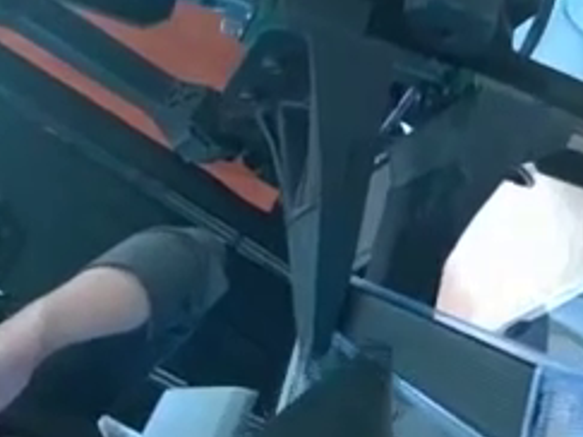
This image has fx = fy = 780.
Question: Can you measure point 262,49 to point 341,90, in centimeters?
Answer: 2.6

Question: Relative to the camera, is point 341,90 nearer than point 572,354?
Answer: yes

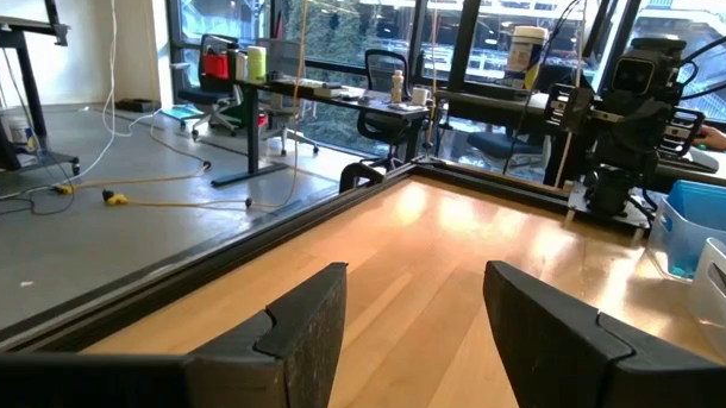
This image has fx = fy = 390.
Question: Can you measure point 258,283 to point 198,169, in centimeters?
Answer: 300.1

Question: Relative to the camera, is point 99,100 nearer than point 132,206?
Answer: no

